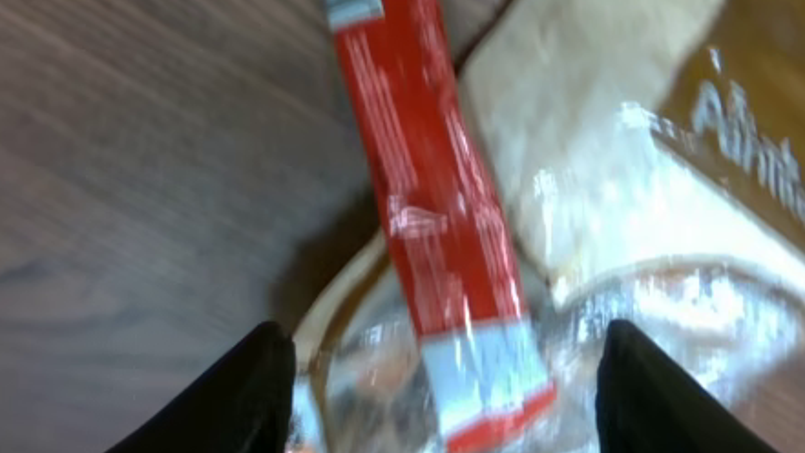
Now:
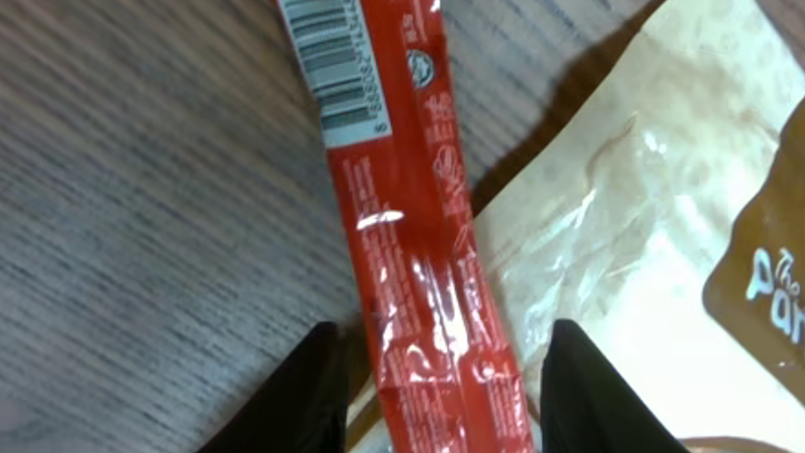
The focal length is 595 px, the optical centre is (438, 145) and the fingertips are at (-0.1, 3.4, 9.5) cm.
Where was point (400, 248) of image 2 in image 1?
[397, 113]
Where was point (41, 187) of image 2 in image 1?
[107, 121]
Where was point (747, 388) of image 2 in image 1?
[705, 214]
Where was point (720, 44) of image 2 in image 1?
out of view
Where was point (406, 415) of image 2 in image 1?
[411, 263]
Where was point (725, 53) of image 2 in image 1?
out of view
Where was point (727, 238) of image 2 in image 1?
[669, 77]
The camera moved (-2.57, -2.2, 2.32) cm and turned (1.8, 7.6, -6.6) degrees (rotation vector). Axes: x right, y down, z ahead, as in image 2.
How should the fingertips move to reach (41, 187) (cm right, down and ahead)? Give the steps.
Same point in image 1: (107, 121)
Lens distortion: small
Without the rotation = (107, 121) rotated by (-1.8, -7.6, 6.6) degrees = (0, 92)
Shift in y = 92 − 187 = -95 px
Pixels from centre = 92 − 145 = -53 px
Depth = (focal length × move down − pixels from centre × move ahead) / shift = (595 × (-2.2) − (-53) × 2.32) / (-95) = (-1309 − (-122.96)) / (-95) = -1186.04 / (-95) = 12.5 cm
Right of the camera = (x − centre x) × depth / focal length = (41 − 438) × 12.5 / 595 = -8.3 cm
Down from the camera = (y − centre y) × depth / focal length = (187 − 145) × 12.5 / 595 = 0.9 cm
Offset = (right, down, depth) − fingertips = (-8.3, 0.9, 12.5) − (-0.1, 3.4, 9.5) = (-8.2, -2.5, 3.0) cm
Between the fingers? no
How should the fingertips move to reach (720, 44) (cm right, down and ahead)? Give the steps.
Same point in image 1: out of view, so can't triangulate
Depth ≈ 13.9 cm
Right of the camera = (x − centre x) × depth / focal length = (720 − 438) × 13.9 / 595 = 6.6 cm
Down from the camera = (y − centre y) × depth / focal length = (44 − 145) × 13.9 / 595 = -2.4 cm
Offset = (right, down, depth) − fingertips = (6.6, -2.4, 13.9) − (-0.1, 3.4, 9.5) = (6.7, -5.8, 4.4) cm
Between the fingers? no
